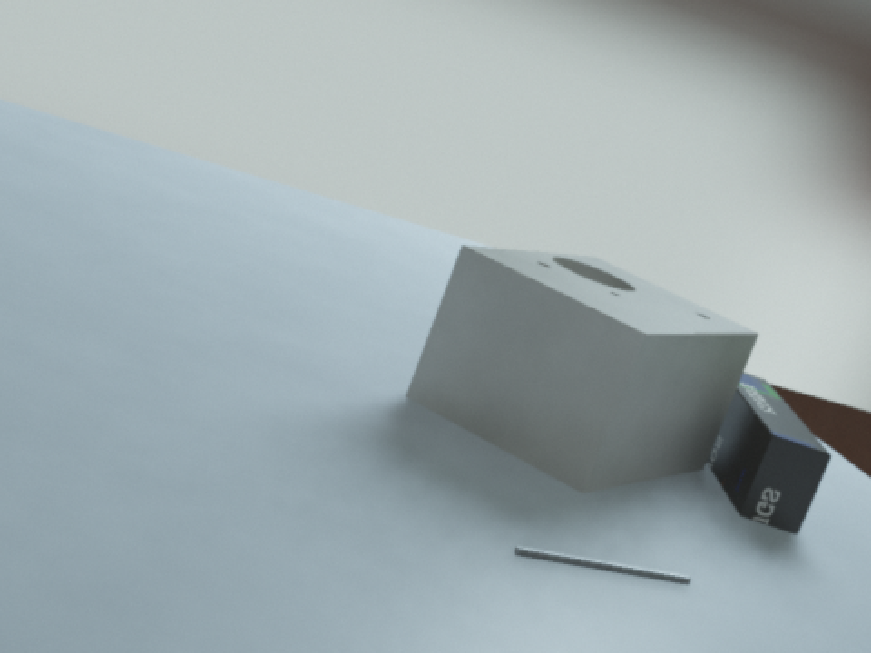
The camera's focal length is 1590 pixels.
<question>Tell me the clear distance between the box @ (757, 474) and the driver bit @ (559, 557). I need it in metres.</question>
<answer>0.123</answer>
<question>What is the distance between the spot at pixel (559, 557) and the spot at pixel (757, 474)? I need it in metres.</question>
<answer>0.173</answer>
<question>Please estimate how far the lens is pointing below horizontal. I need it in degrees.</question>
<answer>12</answer>
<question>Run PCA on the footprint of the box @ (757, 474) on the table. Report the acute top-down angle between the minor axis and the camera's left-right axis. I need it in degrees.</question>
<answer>7</answer>
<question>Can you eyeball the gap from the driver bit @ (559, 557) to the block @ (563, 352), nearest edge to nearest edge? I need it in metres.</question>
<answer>0.076</answer>
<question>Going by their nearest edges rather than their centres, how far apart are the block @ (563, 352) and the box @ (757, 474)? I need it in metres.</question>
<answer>0.004</answer>
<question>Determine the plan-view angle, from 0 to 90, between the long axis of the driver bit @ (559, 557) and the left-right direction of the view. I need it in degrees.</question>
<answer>22</answer>
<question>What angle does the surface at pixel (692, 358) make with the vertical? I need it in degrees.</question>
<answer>0</answer>
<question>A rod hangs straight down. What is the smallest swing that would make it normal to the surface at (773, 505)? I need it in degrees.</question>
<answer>90</answer>
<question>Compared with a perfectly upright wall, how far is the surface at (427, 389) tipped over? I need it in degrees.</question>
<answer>0</answer>
